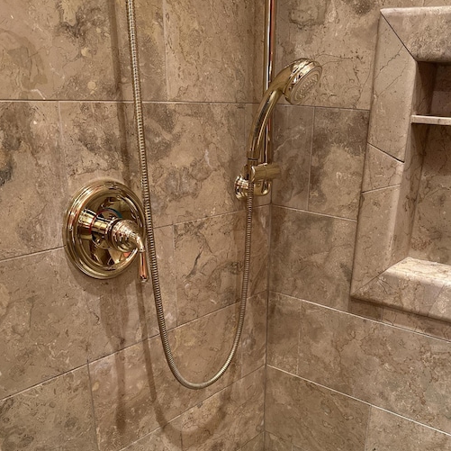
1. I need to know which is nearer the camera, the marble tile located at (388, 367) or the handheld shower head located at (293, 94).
handheld shower head
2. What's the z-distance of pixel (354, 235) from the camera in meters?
1.48
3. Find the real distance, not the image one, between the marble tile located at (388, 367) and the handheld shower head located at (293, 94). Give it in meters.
0.59
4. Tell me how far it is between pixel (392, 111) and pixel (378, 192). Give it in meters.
0.15
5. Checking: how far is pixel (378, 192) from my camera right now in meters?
1.40
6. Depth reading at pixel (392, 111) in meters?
1.34
